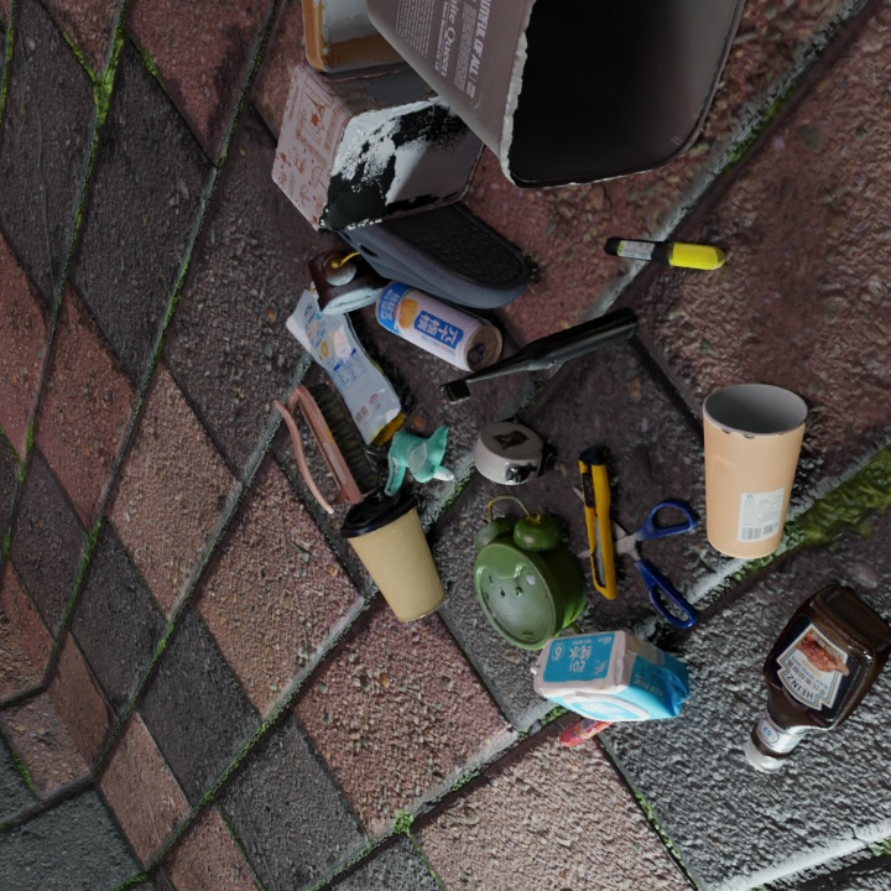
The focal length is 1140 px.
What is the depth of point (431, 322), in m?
1.092
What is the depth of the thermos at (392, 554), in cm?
128.5
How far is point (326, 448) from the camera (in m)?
1.245
